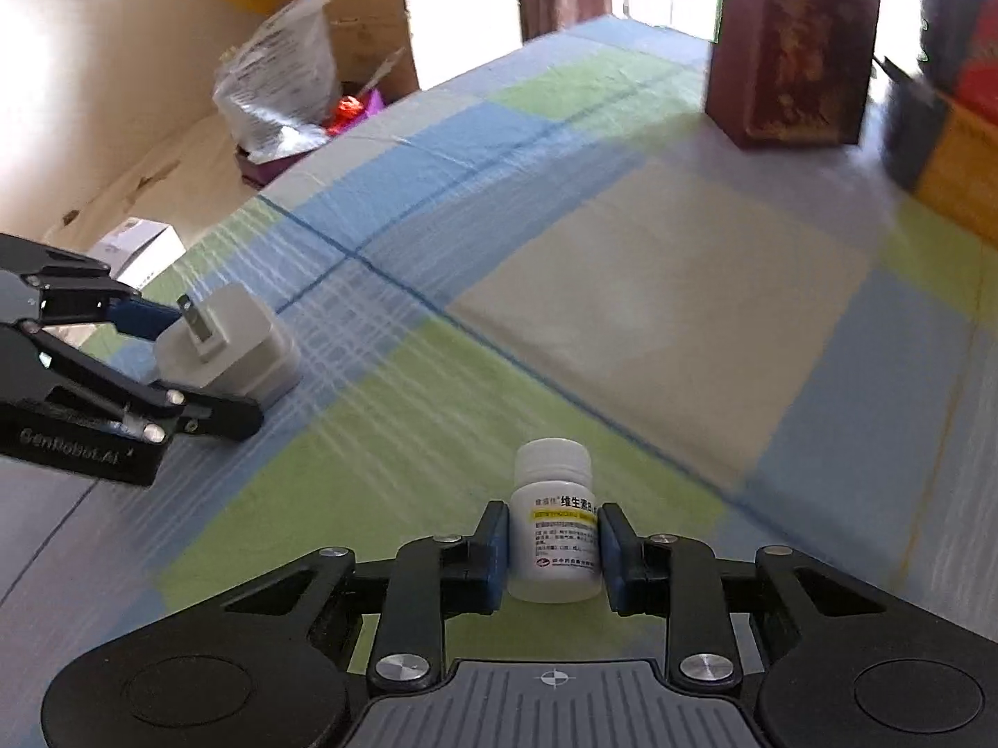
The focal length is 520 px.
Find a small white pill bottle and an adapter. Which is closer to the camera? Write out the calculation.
Small white pill bottle: at (555, 538), depth ≈ 11.5 cm
Adapter: at (235, 344), depth ≈ 16.8 cm
Depths: 11.5 < 16.8
Answer: small white pill bottle
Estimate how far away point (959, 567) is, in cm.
13.2
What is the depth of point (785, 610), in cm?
6.8
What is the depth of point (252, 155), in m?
0.771
